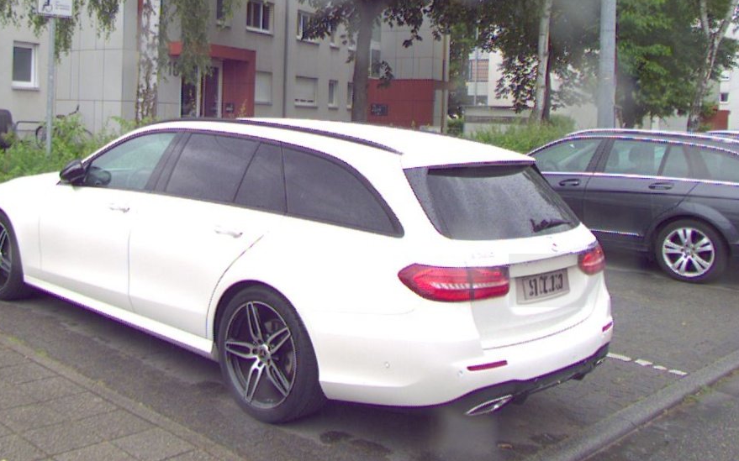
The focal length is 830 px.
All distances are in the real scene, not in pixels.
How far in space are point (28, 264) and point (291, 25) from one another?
28.7m

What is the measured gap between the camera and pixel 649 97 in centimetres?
5202

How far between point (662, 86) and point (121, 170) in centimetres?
5090

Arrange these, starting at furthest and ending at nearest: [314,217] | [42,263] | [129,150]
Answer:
[42,263] → [129,150] → [314,217]

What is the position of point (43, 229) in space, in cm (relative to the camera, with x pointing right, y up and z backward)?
(-229, -1, -563)

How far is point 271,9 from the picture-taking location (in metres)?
32.1

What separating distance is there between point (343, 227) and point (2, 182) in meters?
3.49

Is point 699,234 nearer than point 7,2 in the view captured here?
Yes

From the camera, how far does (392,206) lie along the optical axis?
13.3ft

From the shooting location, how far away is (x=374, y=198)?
4134 millimetres

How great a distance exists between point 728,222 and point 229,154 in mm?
6059

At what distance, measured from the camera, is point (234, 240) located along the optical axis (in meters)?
4.41

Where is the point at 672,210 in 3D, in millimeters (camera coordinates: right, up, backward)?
(3001, 229, -9258)

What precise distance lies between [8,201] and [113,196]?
4.36 feet

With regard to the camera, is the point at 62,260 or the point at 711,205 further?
the point at 711,205

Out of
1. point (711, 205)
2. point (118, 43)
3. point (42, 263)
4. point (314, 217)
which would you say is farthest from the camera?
point (118, 43)

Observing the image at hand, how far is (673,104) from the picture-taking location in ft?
176

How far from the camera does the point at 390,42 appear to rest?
42348 mm

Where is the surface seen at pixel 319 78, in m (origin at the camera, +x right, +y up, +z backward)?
(-2.13, 6.31, -36.00)

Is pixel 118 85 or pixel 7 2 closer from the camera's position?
pixel 7 2

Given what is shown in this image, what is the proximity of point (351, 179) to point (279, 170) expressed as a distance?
41cm

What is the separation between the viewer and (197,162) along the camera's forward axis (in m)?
4.87

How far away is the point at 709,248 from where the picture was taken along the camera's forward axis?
914 centimetres
